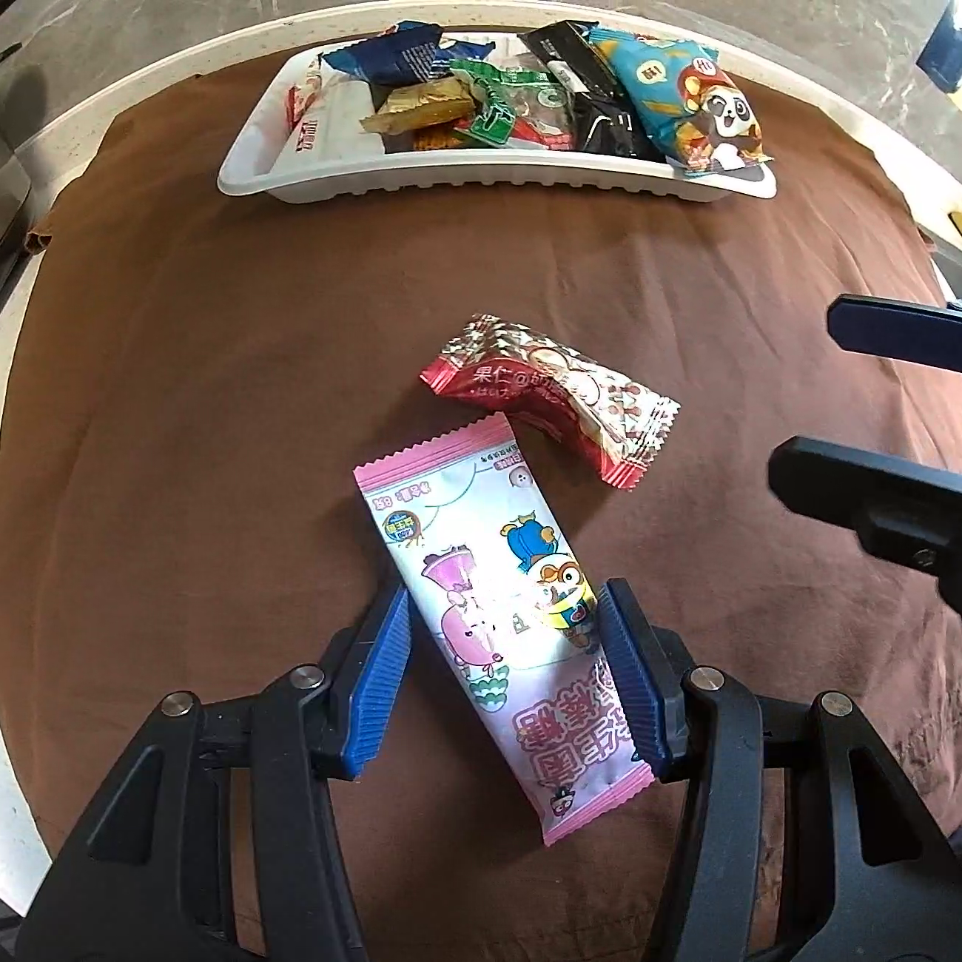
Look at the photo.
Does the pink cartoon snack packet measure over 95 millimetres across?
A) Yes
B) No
B) No
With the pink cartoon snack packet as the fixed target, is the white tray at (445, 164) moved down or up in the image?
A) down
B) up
A) down
